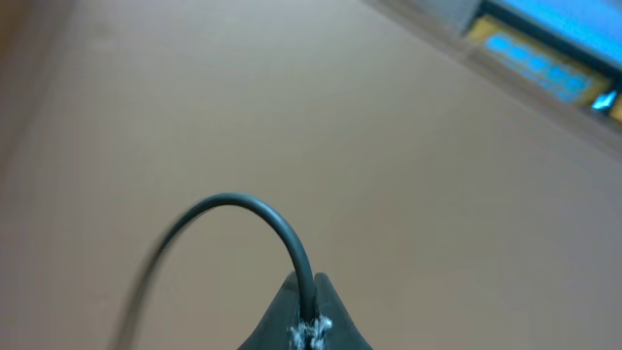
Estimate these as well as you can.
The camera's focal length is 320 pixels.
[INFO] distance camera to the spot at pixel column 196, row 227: 16 in
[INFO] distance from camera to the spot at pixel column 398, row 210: 17 in
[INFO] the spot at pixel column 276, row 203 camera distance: 16 in
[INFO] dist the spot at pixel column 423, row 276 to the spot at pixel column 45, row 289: 19 in
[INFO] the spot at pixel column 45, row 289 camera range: 16 in
